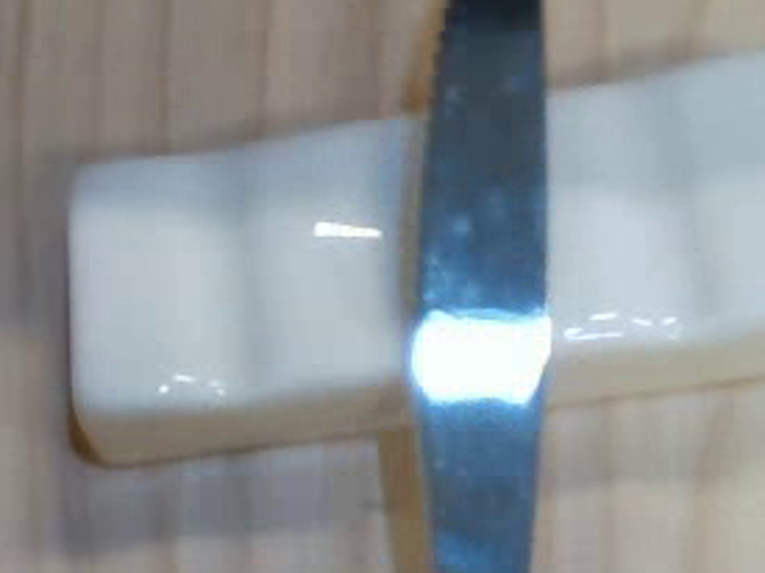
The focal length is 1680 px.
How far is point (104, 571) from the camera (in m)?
0.251
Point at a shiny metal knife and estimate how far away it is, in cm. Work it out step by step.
Position in the image: (479, 340)
Edges: (417, 427), (537, 433)
Apparent size = √((537 − 417)² + (433 − 427)²) = 120 px
True size ≈ 1.6 cm
Distance from the camera = focal length × true size / apparent size = 1680 × 1.6 / 120 = 22.4 cm
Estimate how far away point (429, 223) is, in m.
0.231
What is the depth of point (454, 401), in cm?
22.7
